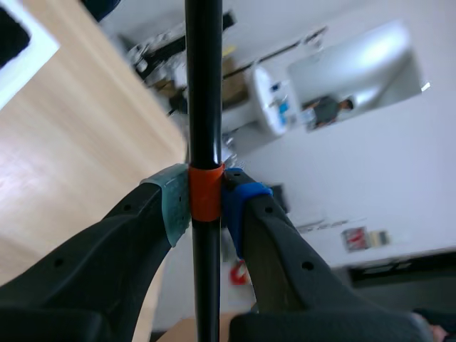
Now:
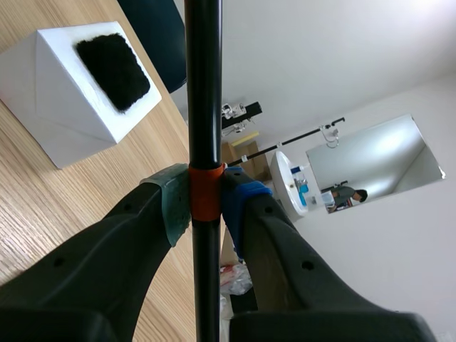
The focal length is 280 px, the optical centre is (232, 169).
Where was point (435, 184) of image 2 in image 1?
[416, 98]
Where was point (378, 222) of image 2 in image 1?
[357, 138]
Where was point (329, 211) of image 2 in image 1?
[310, 129]
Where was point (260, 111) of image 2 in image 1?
[233, 22]
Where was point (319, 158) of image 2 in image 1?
[301, 73]
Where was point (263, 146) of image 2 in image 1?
[241, 62]
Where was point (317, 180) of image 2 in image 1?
[298, 97]
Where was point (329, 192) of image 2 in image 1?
[311, 108]
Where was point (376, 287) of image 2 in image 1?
[351, 198]
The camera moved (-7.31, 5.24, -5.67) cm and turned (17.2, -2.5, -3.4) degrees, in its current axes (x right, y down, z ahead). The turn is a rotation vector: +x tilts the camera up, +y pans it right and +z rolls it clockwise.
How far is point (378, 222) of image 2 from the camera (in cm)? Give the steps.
In image 1: (357, 138)
Lens distortion: small
With the camera's turn undone = (357, 138) rotated by (-17.2, 2.5, 3.4) degrees = (373, 231)
Parallax in y = 231 − 222 = 9 px, too small to triangulate
Depth by eye ≈ 232.7 cm
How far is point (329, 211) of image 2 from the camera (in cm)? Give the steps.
In image 1: (310, 129)
Lens distortion: small
With the camera's turn undone = (310, 129) rotated by (-17.2, 2.5, 3.4) degrees = (324, 219)
Parallax in y = 219 − 211 = 8 px, too small to triangulate
Depth by eye ≈ 248.2 cm
